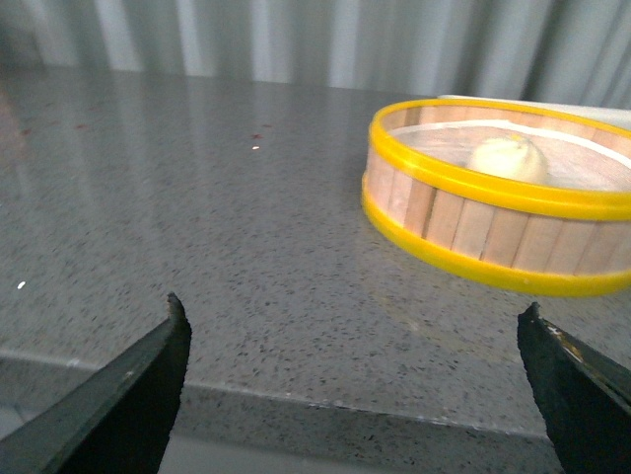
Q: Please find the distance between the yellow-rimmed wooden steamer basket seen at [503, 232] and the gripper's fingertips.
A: Approximately 0.158 m.
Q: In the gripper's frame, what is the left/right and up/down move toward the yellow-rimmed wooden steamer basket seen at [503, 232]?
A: 0.098 m right, 0.037 m down.
